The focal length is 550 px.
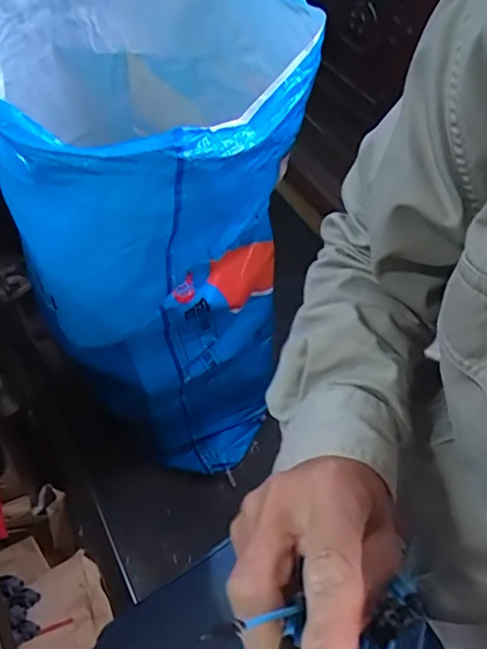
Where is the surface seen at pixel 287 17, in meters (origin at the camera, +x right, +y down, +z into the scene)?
(0.060, -0.424, 0.789)

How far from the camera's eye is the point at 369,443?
0.283 meters

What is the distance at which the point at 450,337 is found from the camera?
0.898 ft

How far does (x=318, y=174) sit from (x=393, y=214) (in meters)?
1.222

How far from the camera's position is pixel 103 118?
84.3 centimetres

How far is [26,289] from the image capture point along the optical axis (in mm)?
1134

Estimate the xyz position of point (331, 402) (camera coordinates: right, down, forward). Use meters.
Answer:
(0.050, 0.045, 0.313)

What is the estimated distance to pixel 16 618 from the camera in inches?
27.52

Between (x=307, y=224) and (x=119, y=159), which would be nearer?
(x=119, y=159)

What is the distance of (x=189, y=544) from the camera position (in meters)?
0.979

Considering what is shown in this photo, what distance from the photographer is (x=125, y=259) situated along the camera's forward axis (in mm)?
571

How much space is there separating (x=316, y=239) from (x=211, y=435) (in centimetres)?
66.5

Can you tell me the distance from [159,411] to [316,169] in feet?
2.671

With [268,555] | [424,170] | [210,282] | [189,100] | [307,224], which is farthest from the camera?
[307,224]

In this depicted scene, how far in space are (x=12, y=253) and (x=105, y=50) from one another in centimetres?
48.2

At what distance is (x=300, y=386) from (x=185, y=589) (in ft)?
0.771

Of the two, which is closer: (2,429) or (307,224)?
(2,429)

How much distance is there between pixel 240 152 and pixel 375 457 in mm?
340

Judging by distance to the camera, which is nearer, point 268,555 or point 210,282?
point 268,555

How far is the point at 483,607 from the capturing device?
0.338 meters

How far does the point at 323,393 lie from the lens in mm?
322

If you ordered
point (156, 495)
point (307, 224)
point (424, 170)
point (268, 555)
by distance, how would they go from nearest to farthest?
point (268, 555), point (424, 170), point (156, 495), point (307, 224)

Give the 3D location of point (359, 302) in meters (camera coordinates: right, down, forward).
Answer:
(0.071, -0.013, 0.345)
